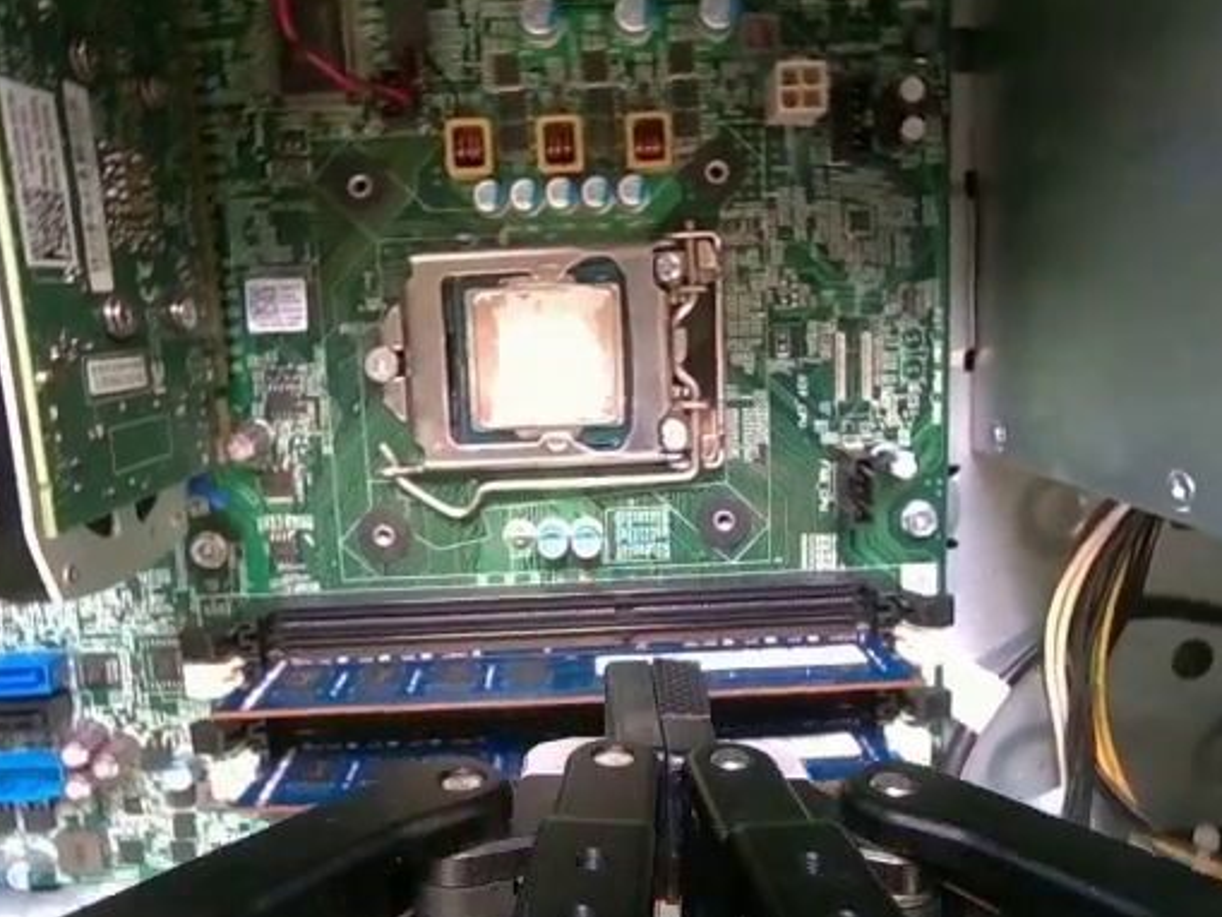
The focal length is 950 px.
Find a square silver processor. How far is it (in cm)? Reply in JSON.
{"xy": [548, 361], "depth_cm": 20.0}
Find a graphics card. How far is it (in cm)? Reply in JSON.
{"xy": [13, 267], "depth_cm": 13.1}
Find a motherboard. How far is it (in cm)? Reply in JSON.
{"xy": [769, 246], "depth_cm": 20.2}
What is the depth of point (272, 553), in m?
0.210
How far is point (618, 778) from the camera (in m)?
0.118
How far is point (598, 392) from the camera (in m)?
0.201
